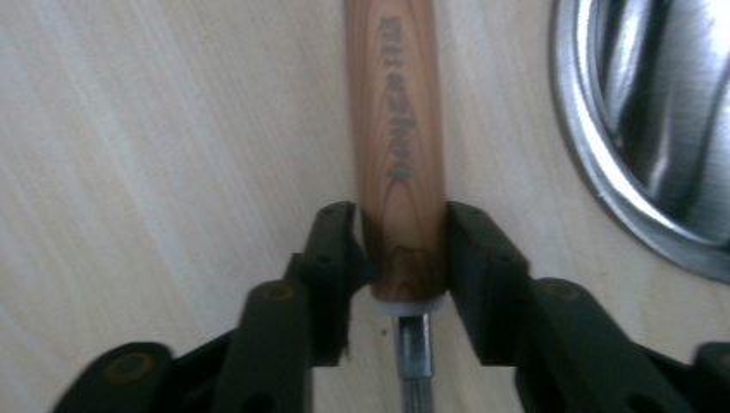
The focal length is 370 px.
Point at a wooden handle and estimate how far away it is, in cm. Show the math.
Location: (391, 30)
Endpoints: (356, 152), (440, 146)
Size in pixels = √((440 - 356)² + (152 - 146)²) = 84 px
Real size ≈ 2.0 cm
Depth = focal length × real size / size in pixels = 370 × 2.0 / 84 = 8.8 cm
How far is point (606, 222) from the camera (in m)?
0.12
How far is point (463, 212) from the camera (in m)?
0.09
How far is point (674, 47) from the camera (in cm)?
9.8
